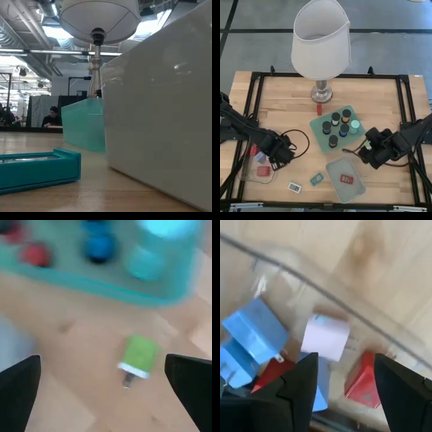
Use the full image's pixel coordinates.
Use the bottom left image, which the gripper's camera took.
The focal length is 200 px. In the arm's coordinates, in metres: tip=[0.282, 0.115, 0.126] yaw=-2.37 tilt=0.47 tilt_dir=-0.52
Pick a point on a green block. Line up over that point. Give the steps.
Green block: at (138, 357)
Spot straight below the gripper: (110, 355)
Gap right in the picture: about 0.030 m
Gap up in the picture: about 0.000 m
Picture right, in the arm's axes = (cos(yaw), sin(yaw)) = (cos(-2.37), sin(-2.37)) = (-0.717, -0.697)
Picture up, in the arm's axes = (-sin(yaw), cos(yaw)) = (0.697, -0.717)
Move = gap right * picture right + gap up * picture up = 0.030 * (-0.717, -0.697) + 0.000 * (0.697, -0.717) = (-0.022, -0.021) m
Target = tip + move = (0.282, 0.115) + (-0.022, -0.021) = (0.260, 0.094) m
Distance to move = sqrt((-0.022)^2 + (-0.021)^2) = 0.030 m
Lined up already (within 0.02 m)? 0.030 >= 0.02, so no
